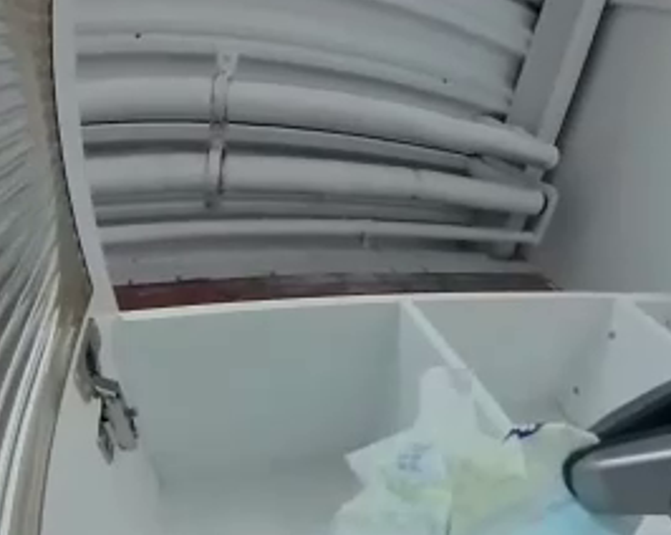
Q: How far does the camera sit from the point at (488, 188)?
A: 1.115 m
Q: Quick one: depth of the point at (392, 263)?
A: 1.256 m
Q: Tell me how far into the scene the point at (420, 261) sits, measured from the camera.
A: 1.308 m
